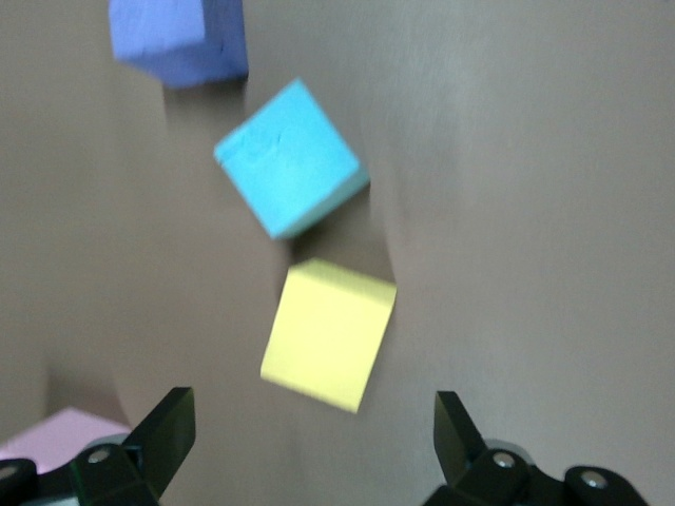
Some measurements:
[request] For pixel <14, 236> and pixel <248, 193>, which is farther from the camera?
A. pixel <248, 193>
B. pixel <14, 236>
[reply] B
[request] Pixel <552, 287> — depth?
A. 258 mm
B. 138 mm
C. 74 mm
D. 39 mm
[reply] A
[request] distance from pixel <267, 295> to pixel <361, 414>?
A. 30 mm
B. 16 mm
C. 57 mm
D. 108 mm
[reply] D
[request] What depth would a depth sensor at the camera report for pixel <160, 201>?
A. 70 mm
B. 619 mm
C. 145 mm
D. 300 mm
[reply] D
